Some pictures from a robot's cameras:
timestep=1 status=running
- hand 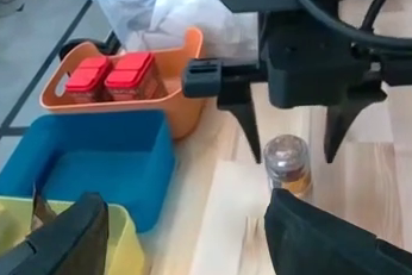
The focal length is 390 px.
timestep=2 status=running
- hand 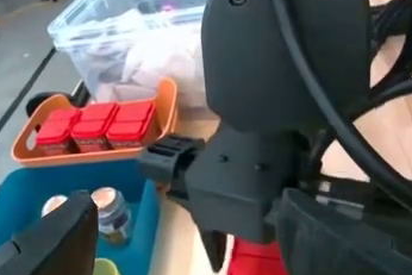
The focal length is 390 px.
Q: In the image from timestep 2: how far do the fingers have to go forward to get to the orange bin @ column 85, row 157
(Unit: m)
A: 0.328
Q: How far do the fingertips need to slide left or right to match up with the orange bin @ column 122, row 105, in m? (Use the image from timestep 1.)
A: left 0.043
